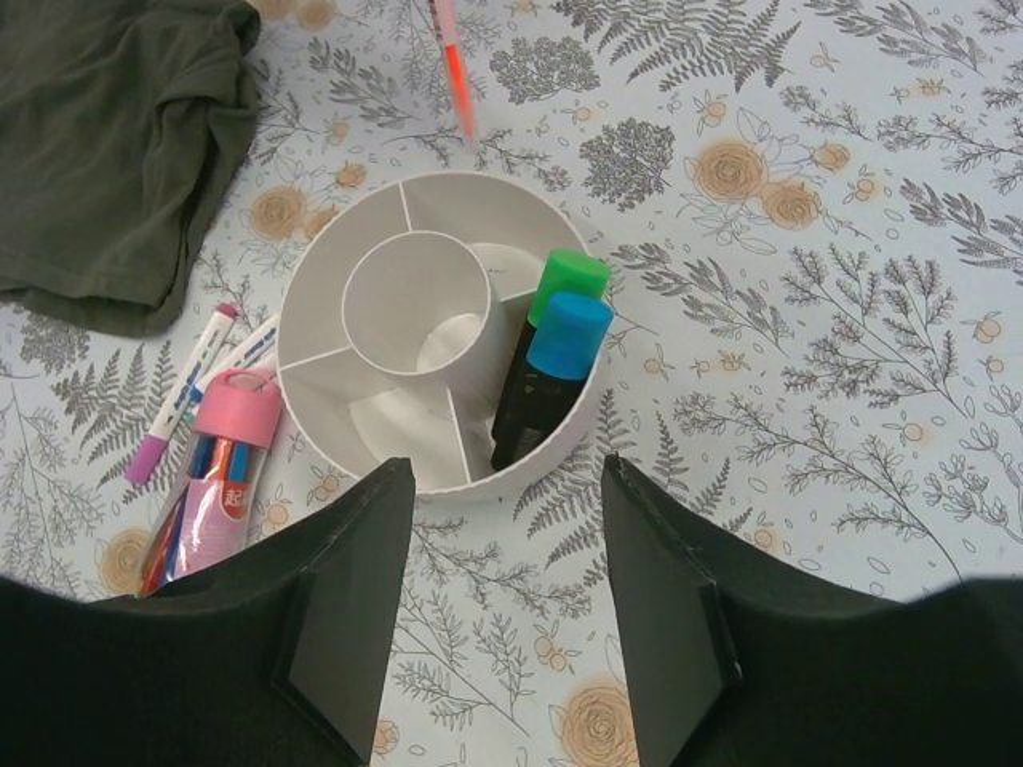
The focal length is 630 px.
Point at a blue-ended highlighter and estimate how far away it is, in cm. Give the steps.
Position in the image: (563, 352)
Endpoints: (522, 375), (577, 397)
Size in pixels = sqrt((577 - 522)^2 + (397 - 375)^2) = 59 px
Actual size: about 2.4 cm
Distance from the camera = focal length * actual size / size in pixels = 630 * 2.4 / 59 = 25.6 cm
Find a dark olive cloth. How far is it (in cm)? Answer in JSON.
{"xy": [130, 99], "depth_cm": 43.0}
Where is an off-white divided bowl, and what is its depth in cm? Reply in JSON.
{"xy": [354, 414], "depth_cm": 33.8}
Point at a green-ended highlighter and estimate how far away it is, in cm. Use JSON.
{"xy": [577, 272], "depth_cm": 24.6}
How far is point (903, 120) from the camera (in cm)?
35.6
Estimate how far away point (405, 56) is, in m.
0.43
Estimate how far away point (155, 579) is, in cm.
32.3
